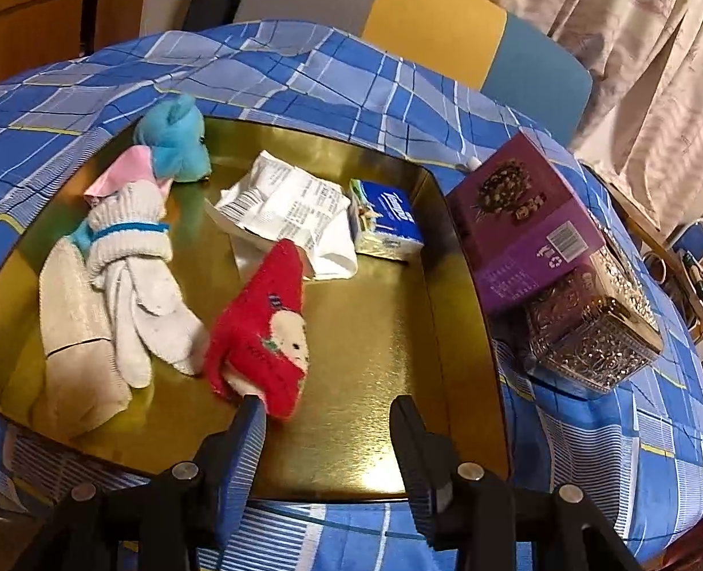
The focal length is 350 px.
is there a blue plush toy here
yes
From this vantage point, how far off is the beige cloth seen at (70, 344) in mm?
136
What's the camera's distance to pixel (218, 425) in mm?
160
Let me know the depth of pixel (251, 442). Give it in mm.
93
